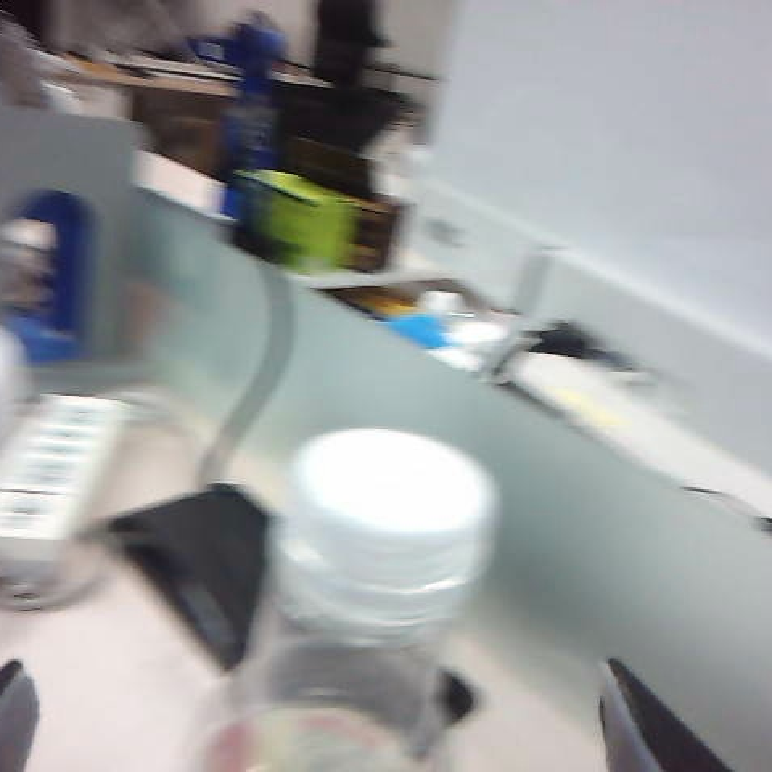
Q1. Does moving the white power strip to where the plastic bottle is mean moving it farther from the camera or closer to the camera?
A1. Closer

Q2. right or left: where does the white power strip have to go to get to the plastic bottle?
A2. Right

